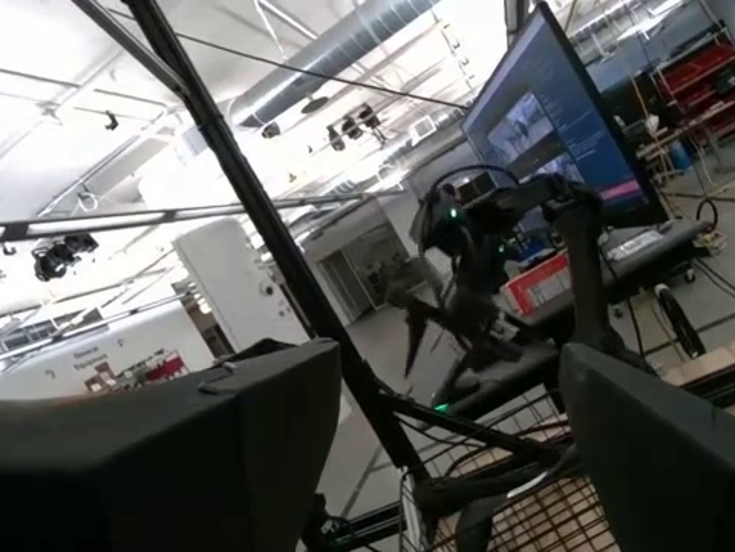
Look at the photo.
camera depth of the spot at (118, 249) = 4.87 m
the spot at (493, 143) depth from viewpoint = 1.38 m
depth to the spot at (241, 244) = 4.67 m
depth reading for the spot at (19, 279) = 4.67 m
3D distance between the spot at (245, 433) and the spot at (314, 68) = 4.12 m
estimated 3D distance, the spot at (493, 143) to the spot at (118, 249) = 4.41 m
